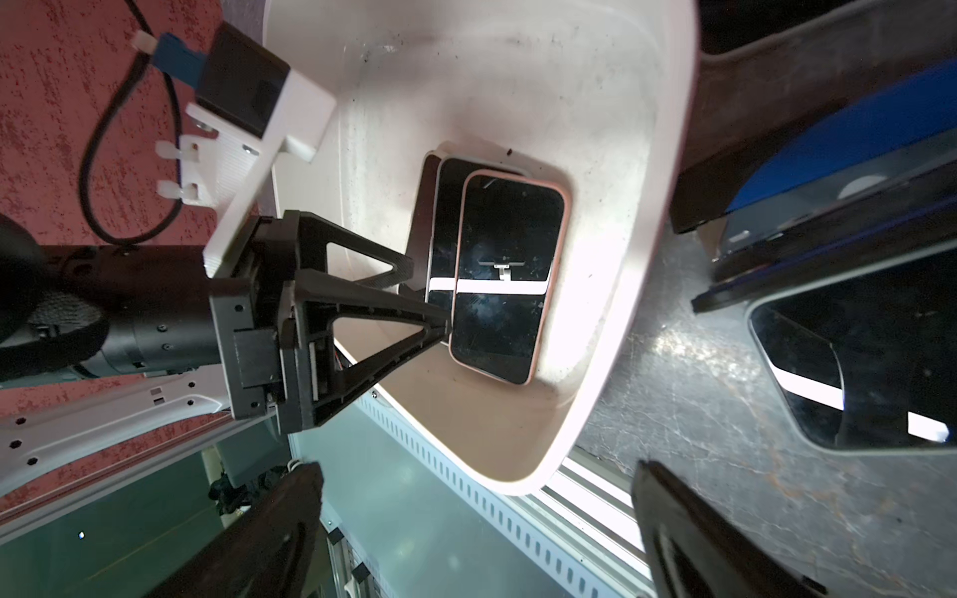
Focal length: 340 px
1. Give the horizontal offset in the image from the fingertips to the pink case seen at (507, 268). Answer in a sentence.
It's 23 millimeters right.
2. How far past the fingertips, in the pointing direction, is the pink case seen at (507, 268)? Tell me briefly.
160 millimeters forward.
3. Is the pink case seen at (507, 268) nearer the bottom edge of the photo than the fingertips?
No.
